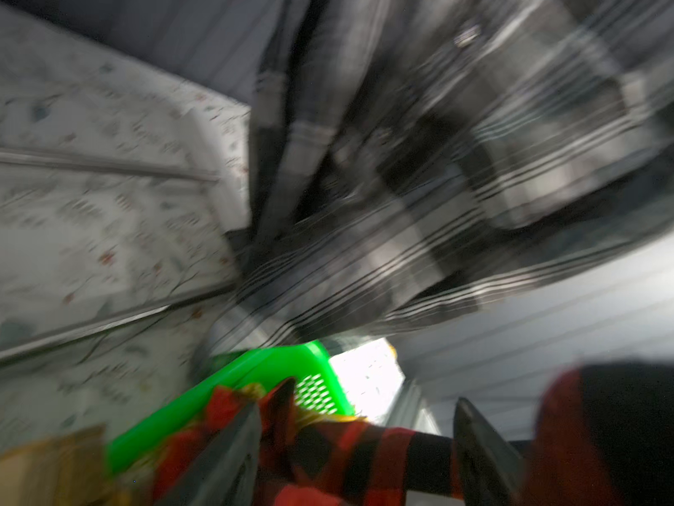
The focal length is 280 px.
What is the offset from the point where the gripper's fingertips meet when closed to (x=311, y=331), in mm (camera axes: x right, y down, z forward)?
(-30, 20, 181)

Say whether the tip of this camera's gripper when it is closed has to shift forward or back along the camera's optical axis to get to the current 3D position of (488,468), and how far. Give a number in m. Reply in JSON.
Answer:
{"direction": "back", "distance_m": 0.028}

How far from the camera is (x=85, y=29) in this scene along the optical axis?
403 millimetres

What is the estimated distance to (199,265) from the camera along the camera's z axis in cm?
38.7

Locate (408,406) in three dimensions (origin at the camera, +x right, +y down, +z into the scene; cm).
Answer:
(17.0, 33.7, 65.4)

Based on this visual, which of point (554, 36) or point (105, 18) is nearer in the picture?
point (554, 36)

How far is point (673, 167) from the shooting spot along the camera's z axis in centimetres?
18.2

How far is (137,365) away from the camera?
286 millimetres

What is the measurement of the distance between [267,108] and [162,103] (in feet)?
0.93

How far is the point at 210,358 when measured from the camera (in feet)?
0.90

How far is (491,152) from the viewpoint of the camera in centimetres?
21.3

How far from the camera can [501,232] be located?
22.6cm

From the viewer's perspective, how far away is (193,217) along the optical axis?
415 mm

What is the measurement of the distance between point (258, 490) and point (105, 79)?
499mm

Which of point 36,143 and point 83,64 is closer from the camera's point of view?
point 36,143

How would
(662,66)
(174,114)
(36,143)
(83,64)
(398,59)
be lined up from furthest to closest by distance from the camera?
(174,114) > (83,64) > (36,143) > (398,59) > (662,66)

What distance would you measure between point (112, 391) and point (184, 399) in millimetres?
98

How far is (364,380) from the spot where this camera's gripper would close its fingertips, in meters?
0.50

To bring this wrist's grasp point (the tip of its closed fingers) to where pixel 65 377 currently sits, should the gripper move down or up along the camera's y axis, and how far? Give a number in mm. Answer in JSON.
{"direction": "down", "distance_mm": 45}

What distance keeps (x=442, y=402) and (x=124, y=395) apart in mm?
684

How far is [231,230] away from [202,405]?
0.791 ft

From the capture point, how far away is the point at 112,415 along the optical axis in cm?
25.7

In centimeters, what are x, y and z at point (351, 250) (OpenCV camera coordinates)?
(1.4, -0.2, 24.5)

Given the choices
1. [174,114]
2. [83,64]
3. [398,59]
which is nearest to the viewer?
[398,59]

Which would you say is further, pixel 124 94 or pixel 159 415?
pixel 124 94

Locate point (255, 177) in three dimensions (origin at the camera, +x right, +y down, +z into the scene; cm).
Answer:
(-8.7, -7.6, 31.2)

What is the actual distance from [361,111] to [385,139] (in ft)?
0.17
